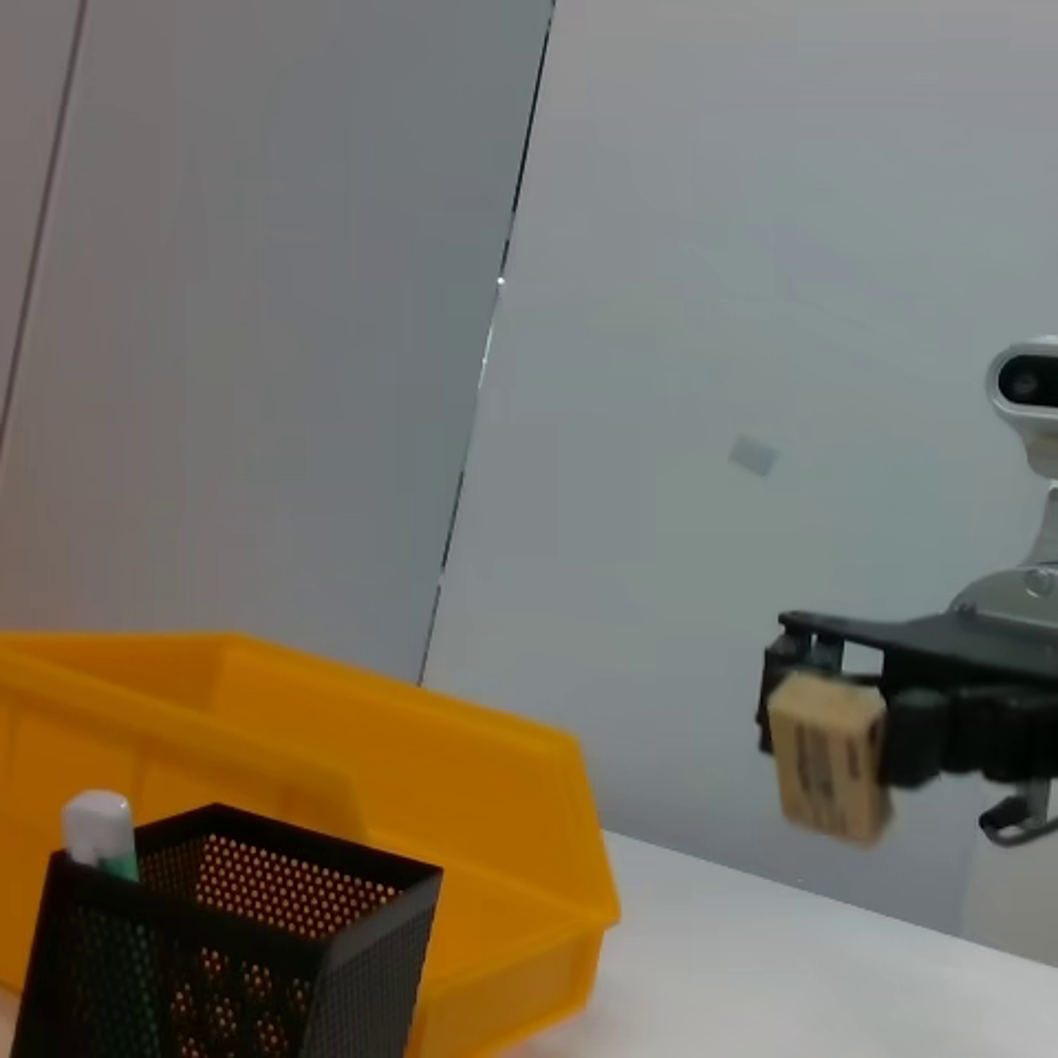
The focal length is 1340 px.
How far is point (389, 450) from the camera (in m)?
0.85
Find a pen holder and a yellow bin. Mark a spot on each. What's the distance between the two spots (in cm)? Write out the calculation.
Pen holder: pixel (267, 937), depth ~ 29.9 cm
Yellow bin: pixel (175, 721), depth ~ 43.6 cm
Difference across the image ~ 7.4 cm
Depth difference = 43.6 - 29.9 = 13.7 cm
Total distance = sqrt(difference across the image**2 + depth difference**2) = sqrt(7.4**2 + 13.7**2) = 15.6 cm
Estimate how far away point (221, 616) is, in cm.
72.5
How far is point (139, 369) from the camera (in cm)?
63.1
